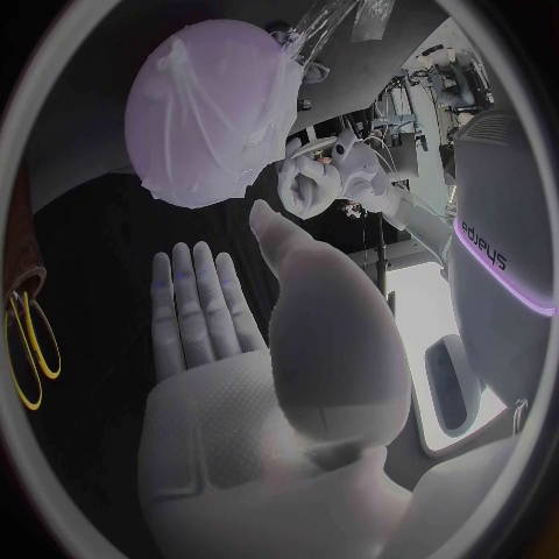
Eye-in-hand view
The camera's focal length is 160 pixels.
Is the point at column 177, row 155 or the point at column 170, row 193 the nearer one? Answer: The point at column 177, row 155
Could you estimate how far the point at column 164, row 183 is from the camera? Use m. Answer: ~0.107 m
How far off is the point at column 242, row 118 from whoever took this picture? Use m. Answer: ~0.092 m
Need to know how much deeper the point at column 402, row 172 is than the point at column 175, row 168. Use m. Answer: ~0.633 m
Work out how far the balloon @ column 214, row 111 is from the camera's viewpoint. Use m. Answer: ~0.079 m
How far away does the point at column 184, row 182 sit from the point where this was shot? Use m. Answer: ~0.113 m
